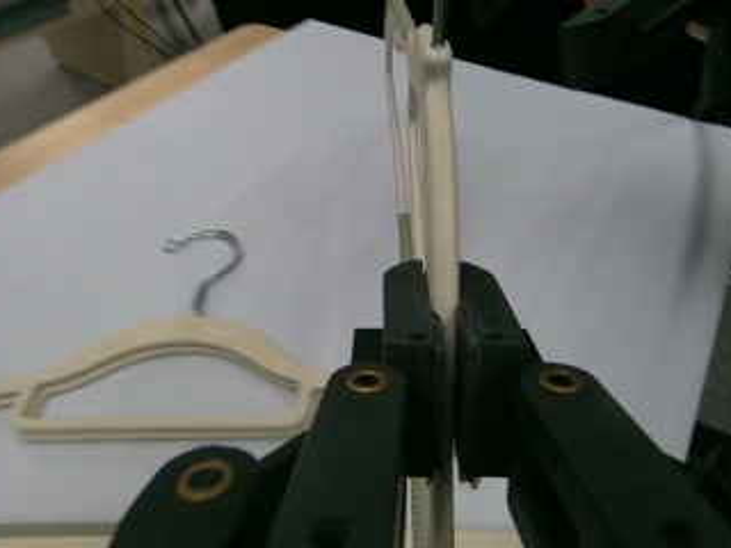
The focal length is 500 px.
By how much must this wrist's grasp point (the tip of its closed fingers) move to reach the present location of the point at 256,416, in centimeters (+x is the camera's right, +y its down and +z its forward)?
(-7.1, 6.8, 15.1)

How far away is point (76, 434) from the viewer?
26.1 centimetres

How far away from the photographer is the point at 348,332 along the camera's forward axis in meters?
0.30

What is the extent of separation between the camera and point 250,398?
273mm

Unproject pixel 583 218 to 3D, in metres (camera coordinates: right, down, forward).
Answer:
(0.160, -0.041, 0.356)

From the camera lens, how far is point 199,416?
0.27 m

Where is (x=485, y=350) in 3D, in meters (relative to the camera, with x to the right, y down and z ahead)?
(0.019, 0.012, 0.076)

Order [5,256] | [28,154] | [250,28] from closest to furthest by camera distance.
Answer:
[5,256] → [28,154] → [250,28]

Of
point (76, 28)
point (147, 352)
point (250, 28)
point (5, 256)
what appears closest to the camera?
point (147, 352)

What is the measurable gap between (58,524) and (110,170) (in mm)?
281

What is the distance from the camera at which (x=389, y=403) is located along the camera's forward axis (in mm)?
66

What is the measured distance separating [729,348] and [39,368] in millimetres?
1243

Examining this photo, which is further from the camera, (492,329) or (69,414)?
(69,414)

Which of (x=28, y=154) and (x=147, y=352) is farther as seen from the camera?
(x=28, y=154)

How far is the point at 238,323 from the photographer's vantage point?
1.004 feet

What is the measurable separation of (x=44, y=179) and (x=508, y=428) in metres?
0.45

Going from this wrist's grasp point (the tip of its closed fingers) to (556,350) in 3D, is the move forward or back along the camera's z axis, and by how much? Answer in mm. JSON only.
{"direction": "forward", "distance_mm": 170}

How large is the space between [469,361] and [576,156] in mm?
378

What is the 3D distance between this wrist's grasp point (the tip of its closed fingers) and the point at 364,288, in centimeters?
20.9

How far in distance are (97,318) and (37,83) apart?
1.90 metres

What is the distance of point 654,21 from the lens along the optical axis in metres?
0.15

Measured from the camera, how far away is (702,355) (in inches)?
10.85

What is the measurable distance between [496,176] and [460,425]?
1.103 ft

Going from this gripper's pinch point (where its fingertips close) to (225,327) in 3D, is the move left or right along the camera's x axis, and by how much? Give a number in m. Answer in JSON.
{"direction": "left", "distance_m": 0.098}

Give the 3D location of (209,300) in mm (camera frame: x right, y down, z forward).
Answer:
(-99, 17, 320)

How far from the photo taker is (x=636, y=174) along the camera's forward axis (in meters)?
0.39

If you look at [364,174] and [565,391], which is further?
[364,174]
